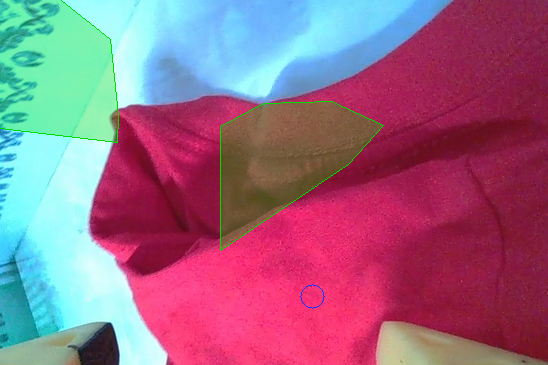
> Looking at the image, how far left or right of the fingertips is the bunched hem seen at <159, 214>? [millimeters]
Probably 36 mm to the left.
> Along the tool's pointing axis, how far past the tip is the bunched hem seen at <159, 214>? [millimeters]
Approximately 70 mm.
